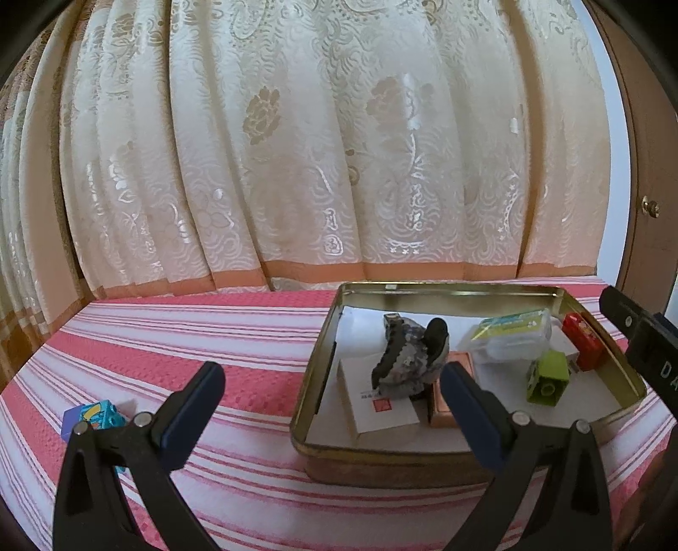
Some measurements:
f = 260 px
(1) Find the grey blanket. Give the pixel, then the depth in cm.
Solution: no grey blanket in view
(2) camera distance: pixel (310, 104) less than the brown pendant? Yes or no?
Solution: no brown pendant in view
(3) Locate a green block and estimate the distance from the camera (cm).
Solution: (547, 377), 14.0 cm
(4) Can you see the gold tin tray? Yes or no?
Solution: yes
